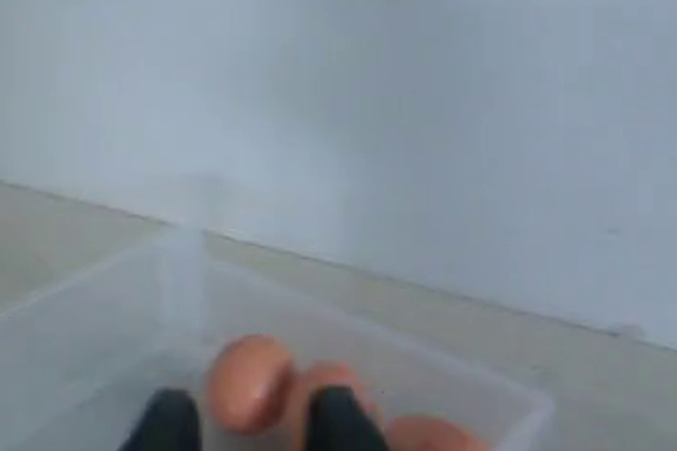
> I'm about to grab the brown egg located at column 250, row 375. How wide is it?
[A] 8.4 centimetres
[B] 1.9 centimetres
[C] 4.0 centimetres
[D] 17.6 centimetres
C
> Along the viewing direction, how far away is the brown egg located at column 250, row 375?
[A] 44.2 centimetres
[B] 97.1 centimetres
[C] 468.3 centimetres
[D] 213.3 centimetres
A
